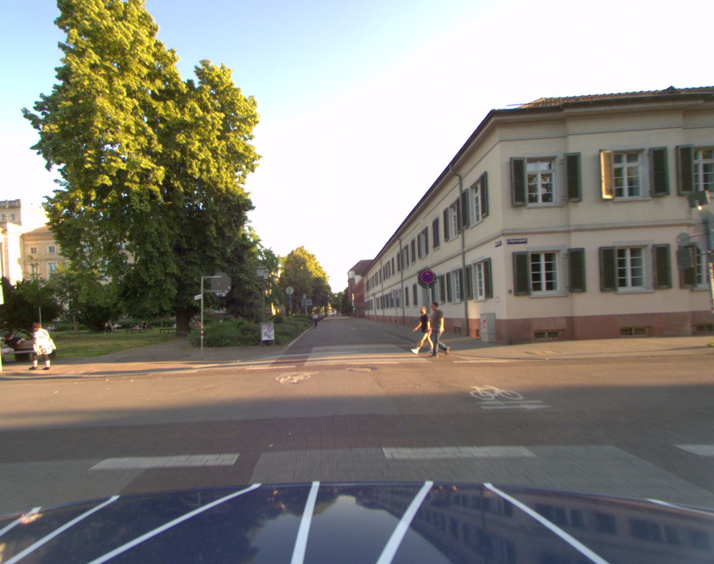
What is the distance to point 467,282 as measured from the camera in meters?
16.5

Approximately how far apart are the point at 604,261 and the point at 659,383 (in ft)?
25.1

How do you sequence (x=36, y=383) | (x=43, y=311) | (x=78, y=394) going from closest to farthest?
(x=78, y=394), (x=36, y=383), (x=43, y=311)

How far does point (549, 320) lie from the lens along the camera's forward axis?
43.3ft

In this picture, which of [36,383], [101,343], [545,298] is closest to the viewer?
[36,383]

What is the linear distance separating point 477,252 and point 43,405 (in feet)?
51.0

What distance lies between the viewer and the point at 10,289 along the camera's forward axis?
20.1 metres

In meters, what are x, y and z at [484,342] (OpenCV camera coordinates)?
(5.05, 2.52, 14.12)

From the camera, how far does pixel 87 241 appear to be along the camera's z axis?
16772 millimetres

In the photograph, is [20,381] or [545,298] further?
[545,298]

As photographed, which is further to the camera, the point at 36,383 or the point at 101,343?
the point at 101,343

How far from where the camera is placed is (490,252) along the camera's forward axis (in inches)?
566

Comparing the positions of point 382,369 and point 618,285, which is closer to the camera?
point 382,369

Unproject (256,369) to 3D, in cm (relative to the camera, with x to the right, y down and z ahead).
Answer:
(-323, 278, 1009)

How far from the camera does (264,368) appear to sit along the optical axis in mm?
10247

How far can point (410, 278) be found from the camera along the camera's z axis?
28.2m

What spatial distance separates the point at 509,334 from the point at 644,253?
569 cm

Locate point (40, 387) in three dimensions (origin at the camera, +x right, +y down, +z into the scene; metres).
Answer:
(-8.97, 2.95, 8.16)

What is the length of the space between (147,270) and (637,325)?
25529 mm

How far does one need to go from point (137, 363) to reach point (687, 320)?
20322mm

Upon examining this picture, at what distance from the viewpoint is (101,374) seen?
1009 centimetres

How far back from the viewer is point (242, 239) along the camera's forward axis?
83.0 ft

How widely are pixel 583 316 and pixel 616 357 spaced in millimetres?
2990
